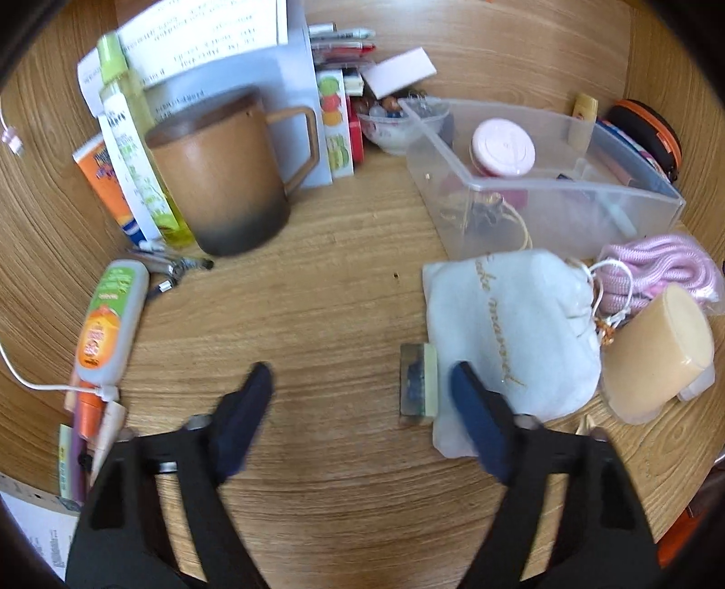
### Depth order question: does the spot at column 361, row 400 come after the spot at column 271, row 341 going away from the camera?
no

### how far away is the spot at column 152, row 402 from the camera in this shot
approximately 13.2 centimetres

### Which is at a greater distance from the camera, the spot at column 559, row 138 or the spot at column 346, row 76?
the spot at column 559, row 138

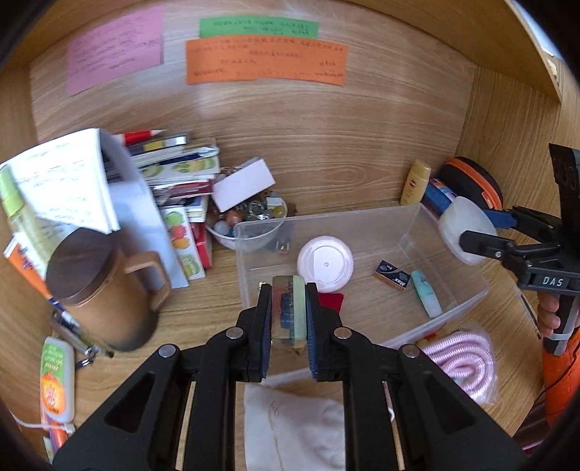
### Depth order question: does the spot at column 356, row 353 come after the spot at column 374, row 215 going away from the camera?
no

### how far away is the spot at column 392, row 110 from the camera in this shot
approximately 29.7 centimetres

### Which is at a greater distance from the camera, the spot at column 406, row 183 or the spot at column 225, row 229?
the spot at column 406, row 183

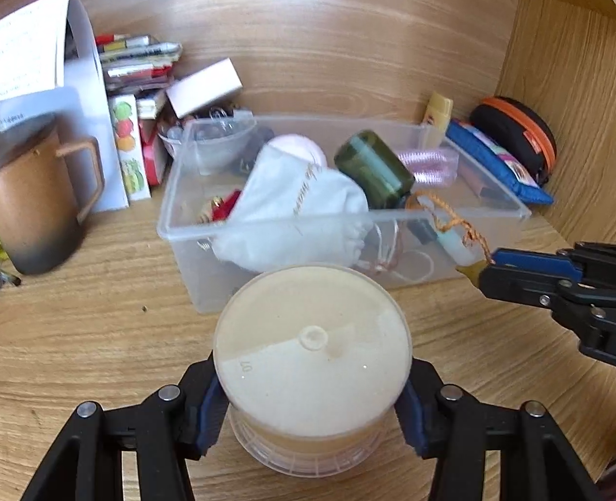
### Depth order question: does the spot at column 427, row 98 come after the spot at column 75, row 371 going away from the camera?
yes

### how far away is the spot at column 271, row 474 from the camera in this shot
approximately 11.8 centimetres

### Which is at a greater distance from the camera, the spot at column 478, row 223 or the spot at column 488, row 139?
the spot at column 488, row 139

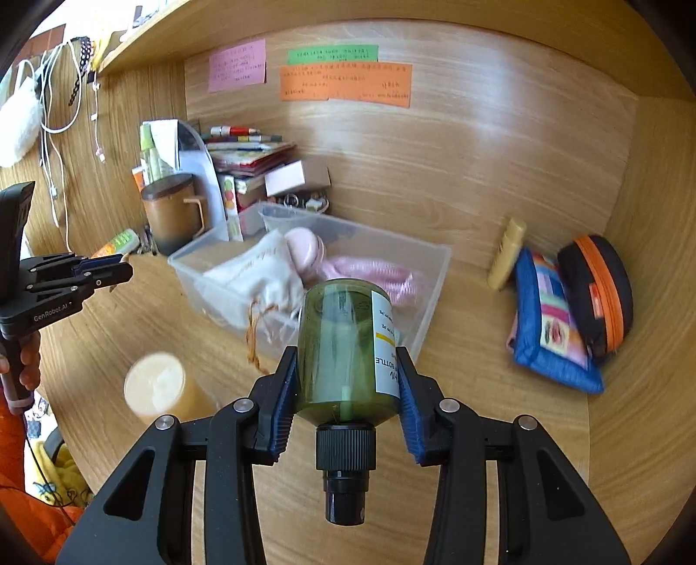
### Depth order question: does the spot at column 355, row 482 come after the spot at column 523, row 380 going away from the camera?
no

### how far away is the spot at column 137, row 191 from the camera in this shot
approximately 39.3 centimetres

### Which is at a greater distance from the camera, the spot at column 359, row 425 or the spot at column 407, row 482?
the spot at column 407, row 482

